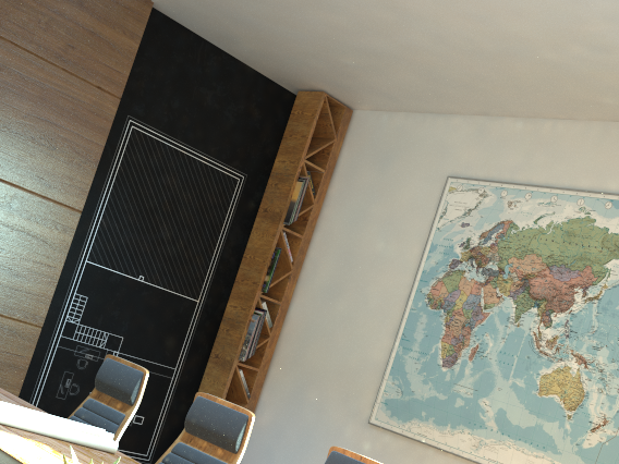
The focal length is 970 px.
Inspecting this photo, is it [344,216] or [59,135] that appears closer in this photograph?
[59,135]

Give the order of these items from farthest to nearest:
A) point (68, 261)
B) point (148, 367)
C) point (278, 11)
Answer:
point (148, 367) → point (68, 261) → point (278, 11)

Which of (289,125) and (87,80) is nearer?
(87,80)

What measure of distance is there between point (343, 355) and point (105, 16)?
3275 mm

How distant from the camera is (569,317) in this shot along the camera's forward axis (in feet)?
22.1

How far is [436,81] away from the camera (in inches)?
289

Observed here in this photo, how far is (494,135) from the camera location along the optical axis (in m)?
7.67

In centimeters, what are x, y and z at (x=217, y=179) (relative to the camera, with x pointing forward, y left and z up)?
(839, 80, 46)

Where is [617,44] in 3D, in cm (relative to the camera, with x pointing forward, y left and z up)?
(575, -176, 107)

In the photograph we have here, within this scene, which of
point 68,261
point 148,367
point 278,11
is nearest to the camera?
point 278,11

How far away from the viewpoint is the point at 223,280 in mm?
8580

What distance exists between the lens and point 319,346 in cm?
816

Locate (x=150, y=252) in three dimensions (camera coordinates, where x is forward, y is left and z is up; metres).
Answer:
(7.99, 1.32, -0.17)

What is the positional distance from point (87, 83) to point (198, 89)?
1138 mm

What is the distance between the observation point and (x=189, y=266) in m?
8.29

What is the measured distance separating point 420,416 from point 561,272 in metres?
1.49

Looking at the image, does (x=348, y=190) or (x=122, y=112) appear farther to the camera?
(x=348, y=190)

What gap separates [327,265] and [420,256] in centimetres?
97

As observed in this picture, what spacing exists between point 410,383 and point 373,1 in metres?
2.89

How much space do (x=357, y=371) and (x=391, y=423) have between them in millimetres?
578

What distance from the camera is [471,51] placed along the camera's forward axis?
21.5ft

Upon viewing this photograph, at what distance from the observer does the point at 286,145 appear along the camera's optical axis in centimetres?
856

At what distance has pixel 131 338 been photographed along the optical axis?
795 cm
